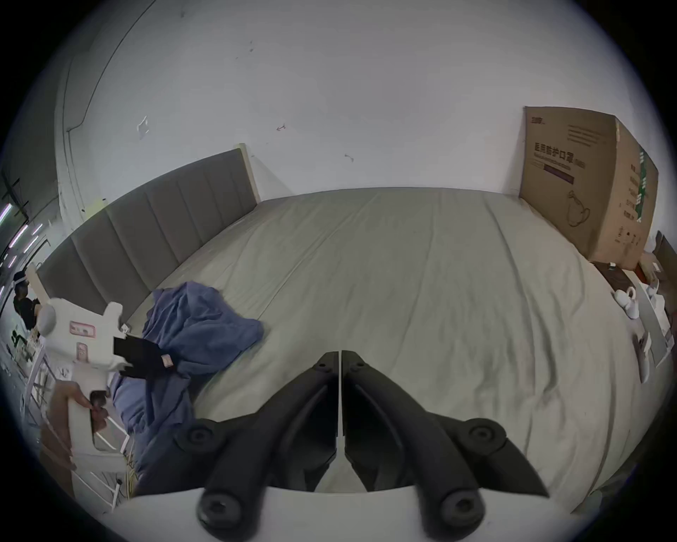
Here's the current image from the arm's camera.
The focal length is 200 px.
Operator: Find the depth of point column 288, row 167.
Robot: Somewhere near 98.0 centimetres.
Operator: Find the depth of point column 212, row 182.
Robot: Somewhere near 74.8 centimetres.
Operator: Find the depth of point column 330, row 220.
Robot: Somewhere near 65.9 centimetres.
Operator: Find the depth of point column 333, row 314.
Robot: Somewhere near 33.9 centimetres.
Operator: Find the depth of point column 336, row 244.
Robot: Somewhere near 52.6 centimetres.
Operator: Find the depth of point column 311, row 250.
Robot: Somewhere near 51.9 centimetres.
